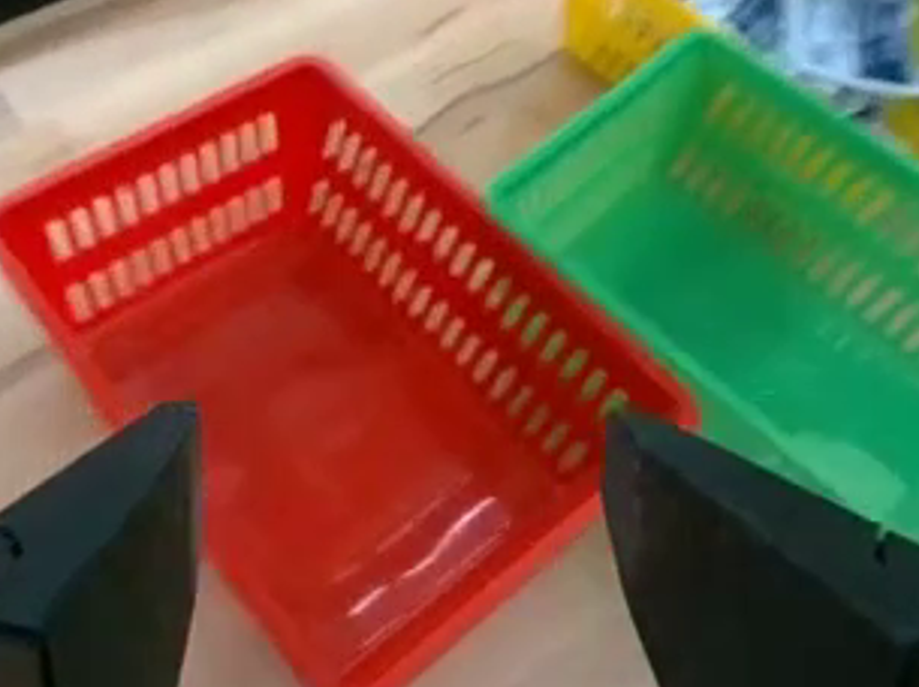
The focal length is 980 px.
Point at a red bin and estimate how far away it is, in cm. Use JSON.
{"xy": [332, 375], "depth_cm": 32.0}
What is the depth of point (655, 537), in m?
0.09
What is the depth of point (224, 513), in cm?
28.5
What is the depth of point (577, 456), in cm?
28.5
